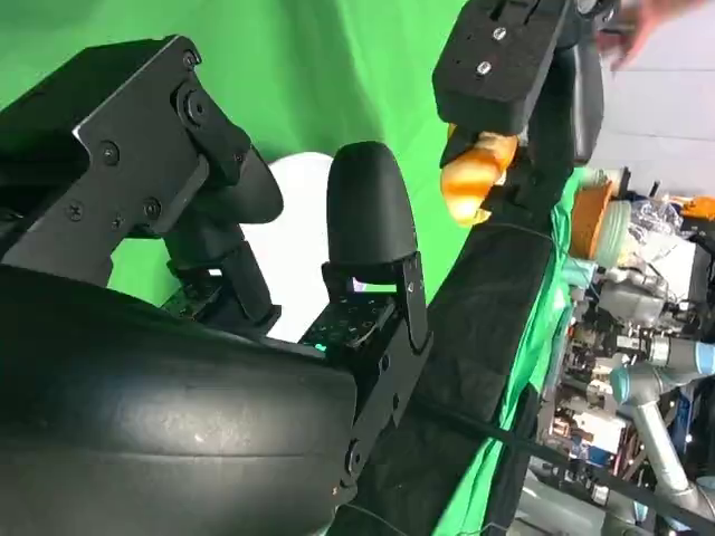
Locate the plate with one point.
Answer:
(297, 222)

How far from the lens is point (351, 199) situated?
12.1 cm
